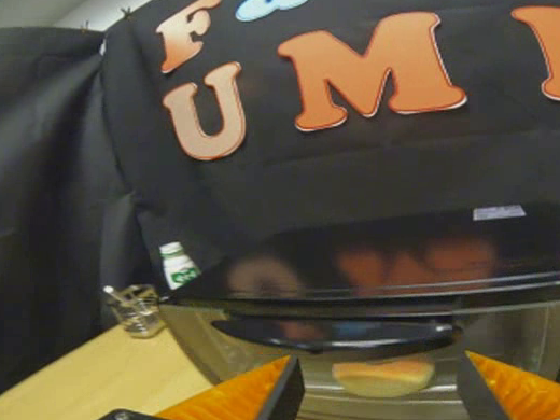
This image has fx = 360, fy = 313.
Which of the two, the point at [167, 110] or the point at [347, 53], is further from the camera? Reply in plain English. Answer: Measured from the camera, the farther of the point at [167, 110] and the point at [347, 53] is the point at [167, 110].
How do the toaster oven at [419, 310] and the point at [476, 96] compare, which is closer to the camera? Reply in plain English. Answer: From the camera's viewpoint, the closer of the toaster oven at [419, 310] and the point at [476, 96] is the toaster oven at [419, 310].
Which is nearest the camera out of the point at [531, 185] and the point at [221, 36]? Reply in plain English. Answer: Between the point at [531, 185] and the point at [221, 36], the one more in the foreground is the point at [531, 185].
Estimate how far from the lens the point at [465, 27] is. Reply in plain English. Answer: The z-distance from the camera to the point at [465, 27] is 17.5 in.
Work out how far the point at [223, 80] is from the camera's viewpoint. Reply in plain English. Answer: The distance between the camera and the point at [223, 80] comes out to 28.3 in.
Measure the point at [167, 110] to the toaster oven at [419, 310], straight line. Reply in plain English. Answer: The toaster oven at [419, 310] lies at a distance from the point at [167, 110] of about 34.7 in.
